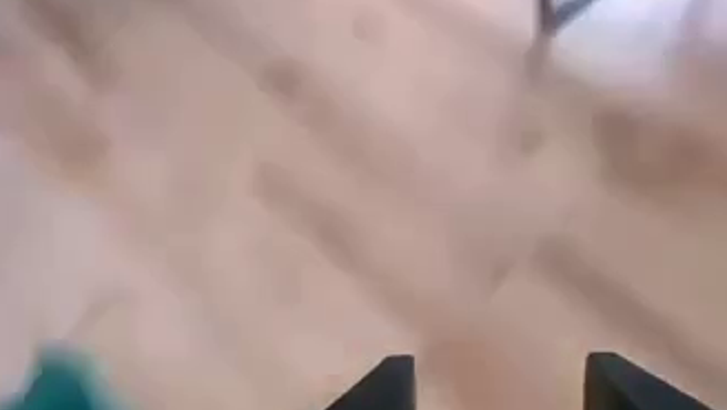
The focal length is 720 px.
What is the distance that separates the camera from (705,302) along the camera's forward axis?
331 millimetres

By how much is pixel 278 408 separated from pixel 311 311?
0.172 feet

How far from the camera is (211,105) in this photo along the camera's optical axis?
1.535 feet

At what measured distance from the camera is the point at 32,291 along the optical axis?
411 millimetres

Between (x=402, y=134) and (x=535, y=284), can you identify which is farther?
(x=402, y=134)

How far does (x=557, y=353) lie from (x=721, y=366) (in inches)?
2.96

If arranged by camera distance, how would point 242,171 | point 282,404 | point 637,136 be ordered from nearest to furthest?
point 282,404 → point 637,136 → point 242,171

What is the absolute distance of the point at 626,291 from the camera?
343 millimetres

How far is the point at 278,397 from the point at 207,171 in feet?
0.495

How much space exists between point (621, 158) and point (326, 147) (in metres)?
0.167

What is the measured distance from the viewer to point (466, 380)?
334mm

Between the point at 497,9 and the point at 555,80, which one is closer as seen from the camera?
the point at 555,80

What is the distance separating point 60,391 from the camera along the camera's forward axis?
1.033ft

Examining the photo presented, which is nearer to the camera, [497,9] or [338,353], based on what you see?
[338,353]

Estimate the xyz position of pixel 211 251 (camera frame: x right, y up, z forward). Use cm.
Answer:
(-8.1, -2.6, 40.4)

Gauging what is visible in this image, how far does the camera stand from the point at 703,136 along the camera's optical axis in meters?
0.386

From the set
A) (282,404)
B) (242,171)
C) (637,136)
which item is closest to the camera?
(282,404)

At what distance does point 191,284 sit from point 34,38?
24.8 centimetres

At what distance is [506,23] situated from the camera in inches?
18.25

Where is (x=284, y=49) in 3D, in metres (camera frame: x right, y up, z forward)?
(-0.049, 0.098, 0.484)

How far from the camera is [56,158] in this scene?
18.31 inches

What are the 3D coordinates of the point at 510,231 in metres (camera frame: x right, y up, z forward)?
(0.077, -0.014, 0.375)

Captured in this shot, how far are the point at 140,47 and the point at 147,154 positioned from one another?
0.308 feet
